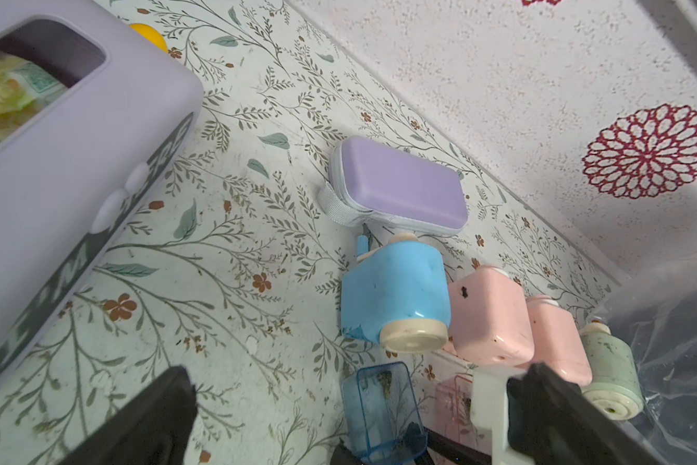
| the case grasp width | 7.6 cm |
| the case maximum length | 15.9 cm |
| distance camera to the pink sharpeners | 28.2 cm |
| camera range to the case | 33.7 cm |
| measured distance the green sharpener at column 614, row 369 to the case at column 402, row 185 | 26.7 cm |
